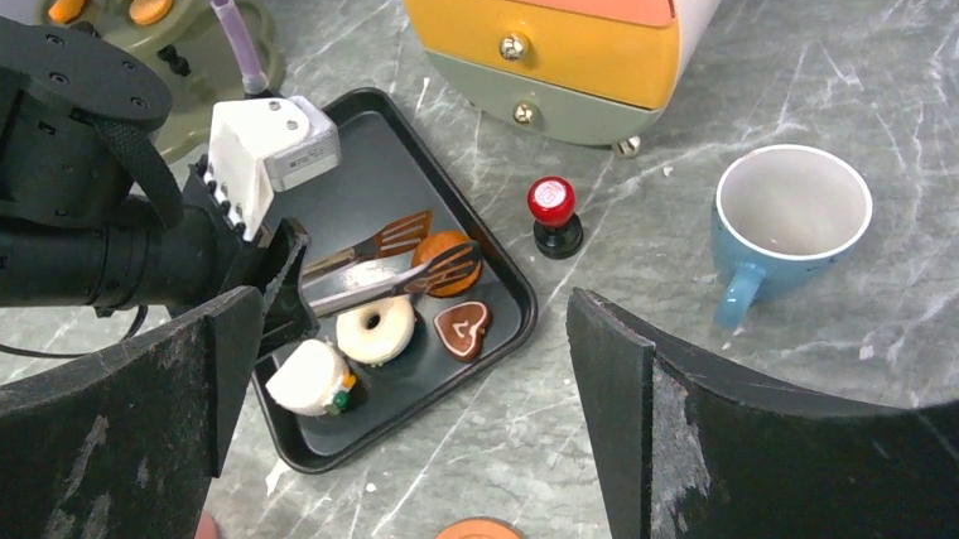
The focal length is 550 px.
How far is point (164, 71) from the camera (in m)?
0.74
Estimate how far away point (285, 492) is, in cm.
43.9
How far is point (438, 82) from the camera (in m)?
0.60
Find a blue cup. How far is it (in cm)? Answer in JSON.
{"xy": [788, 216], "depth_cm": 38.1}
